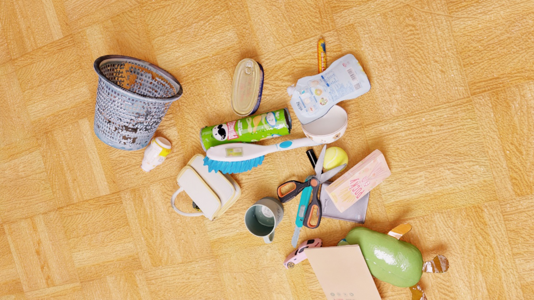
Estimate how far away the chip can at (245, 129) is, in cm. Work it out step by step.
Opposite edges: (200, 141), (291, 120)
True span across the line of sight ≈ 24.3 cm
Span in pixels = √((291 − 200)² + (141 − 120)²) = 93 px
Focal length ≈ 380 px
Depth = focal length × true span / span in pixels = 380 × 24.3 / 93 = 99.3 cm
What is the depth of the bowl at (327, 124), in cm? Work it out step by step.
Opposite edges: (306, 136), (346, 112)
True span across the line of sight ≈ 11.5 cm
Span in pixels = √((346 − 306)² + (136 − 112)²) = 47 px
Depth = focal length × true span / span in pixels = 380 × 11.5 / 47 = 93.0 cm
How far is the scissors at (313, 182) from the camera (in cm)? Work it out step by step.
Opposite edges: (277, 194), (326, 146)
True span across the line of sight ≈ 17.4 cm
Span in pixels = √((326 − 277)² + (194 − 146)²) = 69 px
Depth = focal length × true span / span in pixels = 380 × 17.4 / 69 = 95.8 cm
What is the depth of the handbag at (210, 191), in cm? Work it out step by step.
Opposite edges: (178, 174), (227, 210)
True span across the line of sight ≈ 16.5 cm
Span in pixels = √((227 − 178)² + (210 − 174)²) = 61 px
Depth = focal length × true span / span in pixels = 380 × 16.5 / 61 = 102.8 cm
